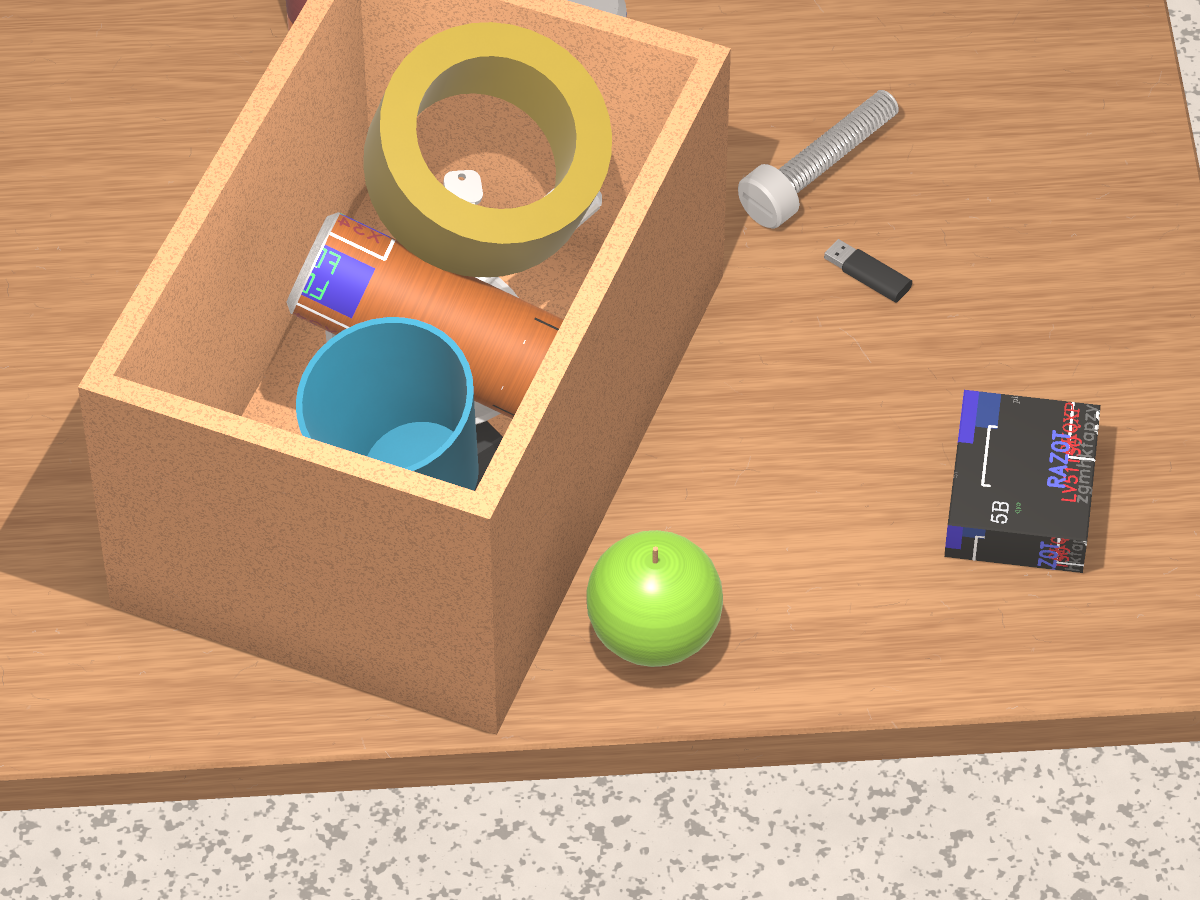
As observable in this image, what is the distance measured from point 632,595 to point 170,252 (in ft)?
0.873

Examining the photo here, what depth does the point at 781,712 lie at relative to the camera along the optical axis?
2.121 meters

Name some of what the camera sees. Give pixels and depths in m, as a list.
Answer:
- bolt [783,184]: 2.282 m
- can [414,288]: 2.113 m

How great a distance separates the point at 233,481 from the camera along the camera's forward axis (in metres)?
2.034

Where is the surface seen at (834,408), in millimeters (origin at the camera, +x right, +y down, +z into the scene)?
(116, -21, 2231)

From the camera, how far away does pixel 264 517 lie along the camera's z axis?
2047 millimetres

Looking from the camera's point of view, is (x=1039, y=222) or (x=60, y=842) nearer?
(x=1039, y=222)

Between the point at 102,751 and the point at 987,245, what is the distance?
1.735 feet

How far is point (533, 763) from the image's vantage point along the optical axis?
212.0 cm

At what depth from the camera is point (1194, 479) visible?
2204 mm

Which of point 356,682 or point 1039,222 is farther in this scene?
point 1039,222

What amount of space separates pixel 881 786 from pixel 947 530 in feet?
2.911

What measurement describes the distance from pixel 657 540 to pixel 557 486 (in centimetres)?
6.1

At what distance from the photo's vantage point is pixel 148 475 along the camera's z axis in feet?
6.748

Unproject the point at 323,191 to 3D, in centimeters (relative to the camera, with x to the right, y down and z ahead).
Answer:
(-13.7, -12.8, 224.1)

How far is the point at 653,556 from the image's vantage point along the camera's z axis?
2.096 m

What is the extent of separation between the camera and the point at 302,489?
201.7 centimetres

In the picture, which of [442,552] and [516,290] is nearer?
[442,552]
